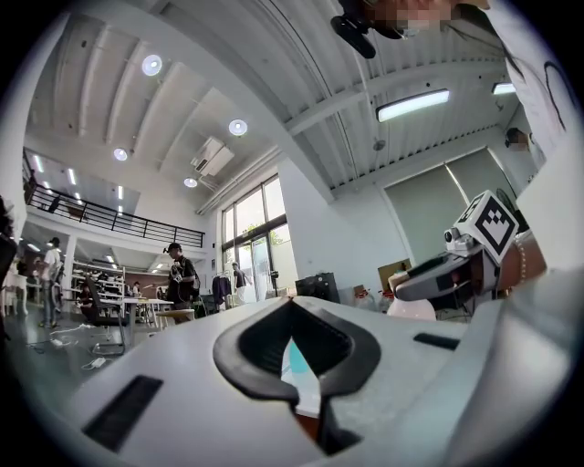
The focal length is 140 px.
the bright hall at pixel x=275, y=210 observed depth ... 464 centimetres
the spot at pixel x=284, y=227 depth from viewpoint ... 425 centimetres
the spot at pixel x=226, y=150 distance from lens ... 416 centimetres
